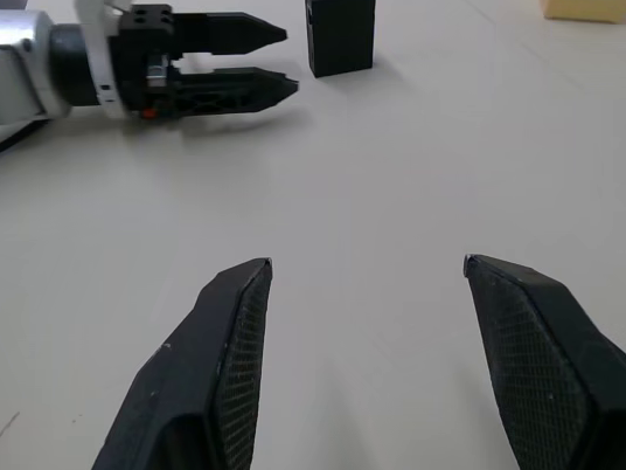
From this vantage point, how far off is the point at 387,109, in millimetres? 306 mm
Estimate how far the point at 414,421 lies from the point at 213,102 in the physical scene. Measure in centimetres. 21.4 cm
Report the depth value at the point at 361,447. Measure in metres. 0.157 m
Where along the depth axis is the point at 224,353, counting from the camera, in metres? 0.065 m
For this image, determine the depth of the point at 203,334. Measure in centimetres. 6.9 cm
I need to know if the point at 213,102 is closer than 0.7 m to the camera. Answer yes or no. yes
